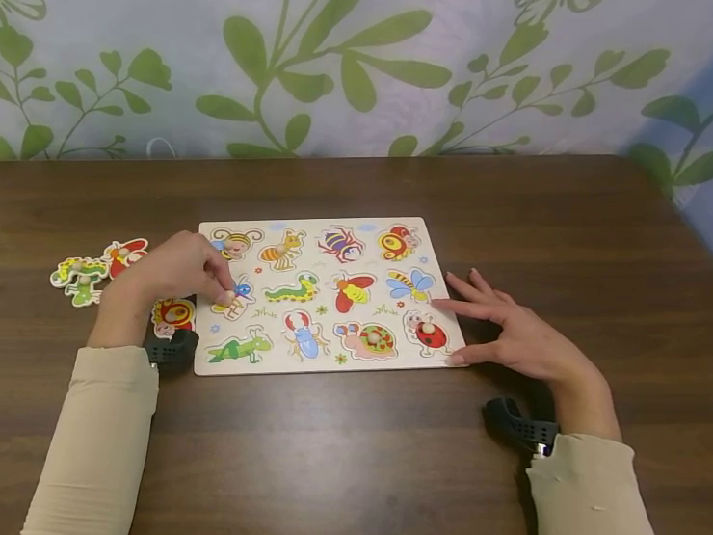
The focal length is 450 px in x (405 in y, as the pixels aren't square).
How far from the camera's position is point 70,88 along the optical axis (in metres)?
0.52

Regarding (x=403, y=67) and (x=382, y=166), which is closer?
(x=403, y=67)

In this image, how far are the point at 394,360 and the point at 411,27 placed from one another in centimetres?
40.1

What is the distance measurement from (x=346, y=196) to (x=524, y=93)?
11.08 inches

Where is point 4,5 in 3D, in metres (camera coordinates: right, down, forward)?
(-0.374, -0.315, 0.412)

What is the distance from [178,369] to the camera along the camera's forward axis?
456mm

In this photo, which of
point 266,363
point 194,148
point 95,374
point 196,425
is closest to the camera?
point 95,374

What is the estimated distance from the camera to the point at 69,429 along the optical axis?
34.4 centimetres

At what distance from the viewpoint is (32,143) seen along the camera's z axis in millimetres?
592

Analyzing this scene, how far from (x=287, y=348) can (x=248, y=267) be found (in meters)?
0.12

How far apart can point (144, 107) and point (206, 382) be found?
41.0 cm

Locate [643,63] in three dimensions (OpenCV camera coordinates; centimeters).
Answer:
(33.6, -27.5, 63.2)

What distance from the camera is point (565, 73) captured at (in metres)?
0.64

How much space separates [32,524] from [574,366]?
0.48 metres

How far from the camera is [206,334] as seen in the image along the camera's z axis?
48.4cm

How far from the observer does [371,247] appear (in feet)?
1.96

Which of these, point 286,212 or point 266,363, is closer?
point 266,363

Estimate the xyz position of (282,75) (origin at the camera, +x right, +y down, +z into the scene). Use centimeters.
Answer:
(-8.9, -26.0, 54.0)

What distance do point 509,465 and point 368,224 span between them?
331 mm

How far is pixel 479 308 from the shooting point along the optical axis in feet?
1.74

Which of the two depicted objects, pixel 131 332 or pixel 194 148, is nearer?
pixel 131 332

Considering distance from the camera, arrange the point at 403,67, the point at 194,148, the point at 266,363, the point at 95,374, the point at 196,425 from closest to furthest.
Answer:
the point at 95,374 < the point at 196,425 < the point at 266,363 < the point at 403,67 < the point at 194,148

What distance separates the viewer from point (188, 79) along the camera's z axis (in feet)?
1.73
